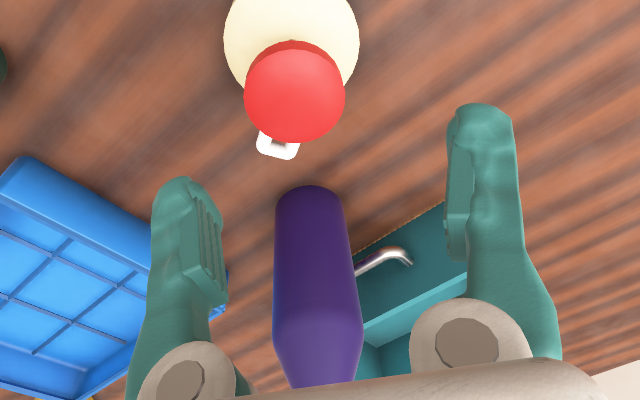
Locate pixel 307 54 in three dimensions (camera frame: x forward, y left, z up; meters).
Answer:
(0.187, 0.006, 0.069)

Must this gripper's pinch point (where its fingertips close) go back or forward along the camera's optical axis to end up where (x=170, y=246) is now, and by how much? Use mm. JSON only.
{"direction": "back", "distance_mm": 18}

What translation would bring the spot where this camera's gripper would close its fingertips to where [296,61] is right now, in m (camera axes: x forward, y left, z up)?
(0.064, 0.012, 0.056)

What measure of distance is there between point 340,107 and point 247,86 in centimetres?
4.8

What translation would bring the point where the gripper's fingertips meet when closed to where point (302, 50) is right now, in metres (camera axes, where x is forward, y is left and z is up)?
(0.063, 0.009, 0.061)

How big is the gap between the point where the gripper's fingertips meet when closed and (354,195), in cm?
25.5

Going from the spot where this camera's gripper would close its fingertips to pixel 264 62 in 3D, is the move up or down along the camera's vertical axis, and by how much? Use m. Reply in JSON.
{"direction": "up", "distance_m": 0.056}

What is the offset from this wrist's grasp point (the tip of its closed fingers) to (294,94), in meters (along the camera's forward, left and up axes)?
(0.072, 0.014, 0.043)

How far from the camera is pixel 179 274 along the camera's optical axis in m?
0.094

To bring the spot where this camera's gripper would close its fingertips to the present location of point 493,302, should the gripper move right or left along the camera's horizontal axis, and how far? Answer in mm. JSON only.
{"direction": "right", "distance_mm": 29}

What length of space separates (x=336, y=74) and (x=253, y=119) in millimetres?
49

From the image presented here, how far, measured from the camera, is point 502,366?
45 mm

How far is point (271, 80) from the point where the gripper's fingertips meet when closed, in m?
0.086

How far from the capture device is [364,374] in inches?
18.99

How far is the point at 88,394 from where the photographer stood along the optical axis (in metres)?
0.489

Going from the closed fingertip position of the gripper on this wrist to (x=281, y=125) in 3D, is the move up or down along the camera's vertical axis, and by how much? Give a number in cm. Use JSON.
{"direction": "up", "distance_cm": 2.9}

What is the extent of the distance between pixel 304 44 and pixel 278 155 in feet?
0.206

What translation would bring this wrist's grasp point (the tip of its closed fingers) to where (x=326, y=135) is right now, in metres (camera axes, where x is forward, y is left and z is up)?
(0.208, -0.004, 0.044)

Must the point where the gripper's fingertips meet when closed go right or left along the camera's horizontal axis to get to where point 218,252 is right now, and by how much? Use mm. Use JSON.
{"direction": "left", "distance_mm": 30}

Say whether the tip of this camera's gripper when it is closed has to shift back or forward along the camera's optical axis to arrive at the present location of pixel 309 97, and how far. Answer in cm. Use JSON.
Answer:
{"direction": "forward", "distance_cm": 7.4}
